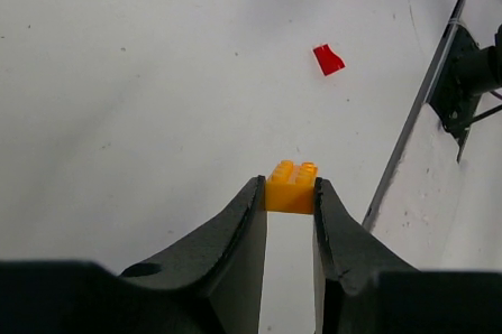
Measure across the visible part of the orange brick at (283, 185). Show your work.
Actual size ≈ 1.5 cm
Endpoints: (265, 184), (313, 189)
Apparent size = sqrt((313 - 265)^2 + (189 - 184)^2) = 48 px
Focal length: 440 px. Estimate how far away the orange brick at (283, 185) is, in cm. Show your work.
Depth = focal length * actual size / apparent size = 440 * 1.5 / 48 = 13.8 cm
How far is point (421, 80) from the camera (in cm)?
60.3
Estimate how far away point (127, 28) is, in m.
0.34
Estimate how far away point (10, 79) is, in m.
0.28
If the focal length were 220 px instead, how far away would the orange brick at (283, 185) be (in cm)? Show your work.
Depth = focal length * actual size / apparent size = 220 * 1.5 / 48 = 6.9 cm
